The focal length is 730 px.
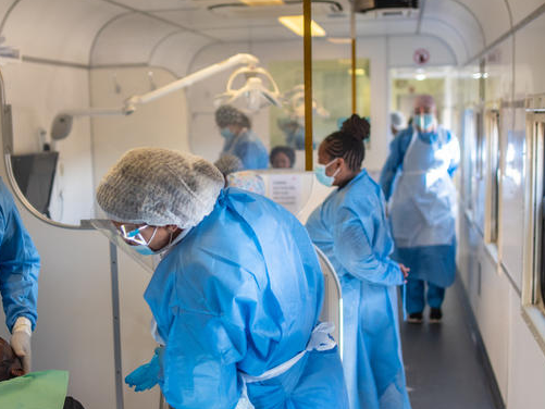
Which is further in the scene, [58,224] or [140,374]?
[58,224]

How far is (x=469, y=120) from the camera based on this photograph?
8244 millimetres

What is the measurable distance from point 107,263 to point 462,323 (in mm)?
4645

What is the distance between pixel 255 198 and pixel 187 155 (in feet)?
0.88

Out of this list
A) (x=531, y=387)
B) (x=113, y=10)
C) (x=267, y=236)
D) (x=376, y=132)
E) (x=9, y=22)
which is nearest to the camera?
(x=267, y=236)

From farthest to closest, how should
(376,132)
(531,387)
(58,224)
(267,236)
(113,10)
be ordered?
(376,132)
(113,10)
(531,387)
(58,224)
(267,236)

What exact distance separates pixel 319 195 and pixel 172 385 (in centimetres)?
214

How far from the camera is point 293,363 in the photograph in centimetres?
243

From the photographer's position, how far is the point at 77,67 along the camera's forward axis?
23.2ft

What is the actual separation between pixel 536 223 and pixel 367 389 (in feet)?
4.09

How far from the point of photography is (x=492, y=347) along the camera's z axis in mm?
5395

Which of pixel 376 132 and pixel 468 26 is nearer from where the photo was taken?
pixel 468 26

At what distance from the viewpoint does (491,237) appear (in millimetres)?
5785

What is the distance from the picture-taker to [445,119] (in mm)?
14204

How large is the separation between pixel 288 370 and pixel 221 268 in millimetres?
538

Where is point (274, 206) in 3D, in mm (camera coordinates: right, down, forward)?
(5, 6, 2445)

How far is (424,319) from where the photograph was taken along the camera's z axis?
699 centimetres

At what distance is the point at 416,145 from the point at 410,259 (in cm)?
102

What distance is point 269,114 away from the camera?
963 centimetres

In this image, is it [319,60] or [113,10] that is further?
[319,60]

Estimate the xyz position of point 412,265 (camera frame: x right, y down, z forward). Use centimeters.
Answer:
(125, 55, 668)

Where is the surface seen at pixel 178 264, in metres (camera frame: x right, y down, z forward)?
(-0.28, 0.18, 2.20)

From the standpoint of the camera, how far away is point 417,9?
6.48m
